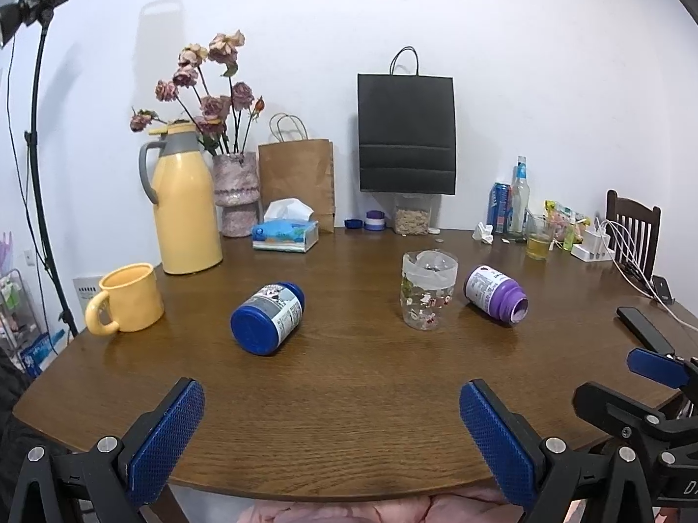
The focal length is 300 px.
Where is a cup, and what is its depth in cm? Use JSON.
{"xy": [129, 289], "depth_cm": 36.3}
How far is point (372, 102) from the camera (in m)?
0.652
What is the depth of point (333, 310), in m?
0.445
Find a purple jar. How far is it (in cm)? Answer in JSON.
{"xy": [492, 291], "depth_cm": 38.4}
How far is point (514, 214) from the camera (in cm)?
82.9
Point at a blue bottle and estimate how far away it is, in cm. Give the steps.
Pixel: (271, 313)
Edge pixels: (250, 297), (288, 334)
Apparent span = √((288 − 250)² + (334 − 297)²) = 53 px
Physical span ≈ 6.0 cm
Distance from the camera = focal length × physical span ÷ apparent span = 300 × 6.0 ÷ 53 = 34.0 cm
